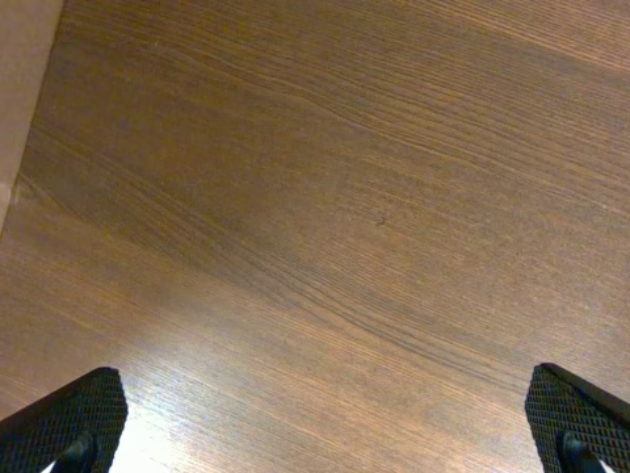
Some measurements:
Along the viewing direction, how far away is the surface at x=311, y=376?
That's 0.381 m.

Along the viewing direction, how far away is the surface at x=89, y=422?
That's 0.083 m.

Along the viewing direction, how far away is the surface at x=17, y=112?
That's 0.420 m.

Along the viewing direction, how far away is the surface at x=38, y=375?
That's 0.441 m.

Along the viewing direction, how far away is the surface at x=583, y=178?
That's 0.328 m.

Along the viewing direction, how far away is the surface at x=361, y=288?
That's 0.369 m.

